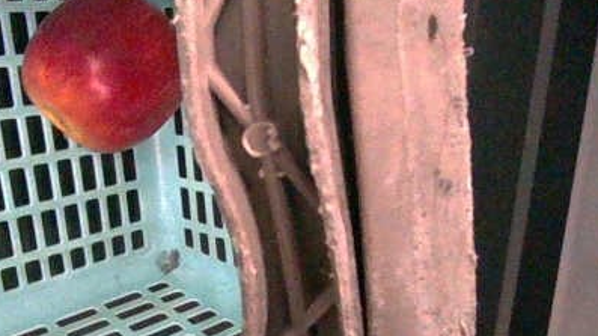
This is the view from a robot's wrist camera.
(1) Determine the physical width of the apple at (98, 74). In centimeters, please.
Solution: 6.9 cm
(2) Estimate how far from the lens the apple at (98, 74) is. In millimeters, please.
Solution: 261 mm
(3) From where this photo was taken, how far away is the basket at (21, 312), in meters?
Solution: 0.336 m
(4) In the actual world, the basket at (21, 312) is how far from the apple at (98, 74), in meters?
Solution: 0.154 m
